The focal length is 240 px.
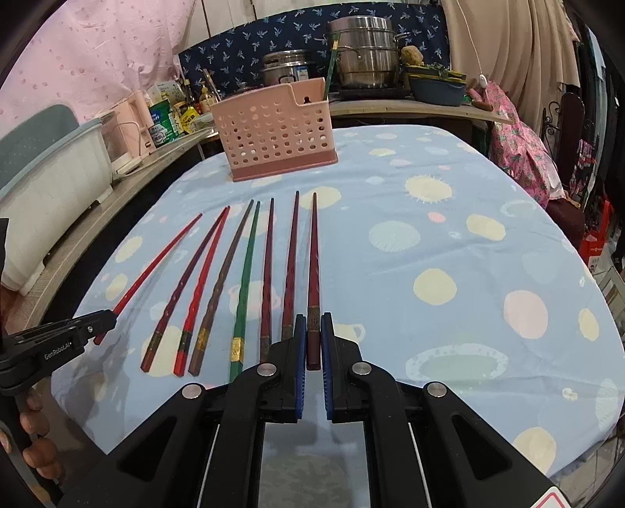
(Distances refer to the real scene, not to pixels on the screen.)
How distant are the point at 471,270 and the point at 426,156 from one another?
262 mm

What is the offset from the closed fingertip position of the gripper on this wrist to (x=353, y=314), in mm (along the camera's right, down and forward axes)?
(27, 1, 42)

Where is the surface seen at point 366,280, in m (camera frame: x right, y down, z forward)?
(0.042, 0.015, 0.191)

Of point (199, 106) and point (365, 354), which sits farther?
point (199, 106)

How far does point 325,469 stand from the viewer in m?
0.097

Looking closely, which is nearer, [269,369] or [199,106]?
[269,369]

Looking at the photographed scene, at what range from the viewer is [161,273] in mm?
249

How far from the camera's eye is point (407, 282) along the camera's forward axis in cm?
18.1

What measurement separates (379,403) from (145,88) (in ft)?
4.664

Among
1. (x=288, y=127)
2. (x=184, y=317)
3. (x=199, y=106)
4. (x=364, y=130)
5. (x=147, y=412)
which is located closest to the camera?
(x=147, y=412)

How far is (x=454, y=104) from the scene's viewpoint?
0.640 meters

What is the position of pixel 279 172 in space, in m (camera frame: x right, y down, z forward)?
(-0.056, -0.148, 0.379)

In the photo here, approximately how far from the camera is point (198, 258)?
25.3cm

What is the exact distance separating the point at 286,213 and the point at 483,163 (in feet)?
1.128

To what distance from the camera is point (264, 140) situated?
0.348 meters

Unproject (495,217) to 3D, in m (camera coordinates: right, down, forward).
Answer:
(0.206, -0.052, 0.215)

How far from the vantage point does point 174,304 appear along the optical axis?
20.9cm

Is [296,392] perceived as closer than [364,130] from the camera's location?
Yes

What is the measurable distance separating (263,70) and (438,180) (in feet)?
3.131

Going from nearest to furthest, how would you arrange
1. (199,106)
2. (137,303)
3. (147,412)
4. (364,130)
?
1. (147,412)
2. (137,303)
3. (364,130)
4. (199,106)

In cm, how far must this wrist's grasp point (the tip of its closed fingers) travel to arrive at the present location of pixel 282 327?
5.0

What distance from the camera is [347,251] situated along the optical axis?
21.9cm

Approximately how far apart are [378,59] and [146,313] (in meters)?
1.006

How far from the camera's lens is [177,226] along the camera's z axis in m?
0.326

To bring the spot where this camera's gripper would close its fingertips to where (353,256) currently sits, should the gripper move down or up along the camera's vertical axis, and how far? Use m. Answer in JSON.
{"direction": "up", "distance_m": 0.042}

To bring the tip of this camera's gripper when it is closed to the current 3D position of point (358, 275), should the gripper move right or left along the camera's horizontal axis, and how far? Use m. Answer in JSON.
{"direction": "right", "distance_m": 0.036}

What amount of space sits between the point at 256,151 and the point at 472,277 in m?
0.352
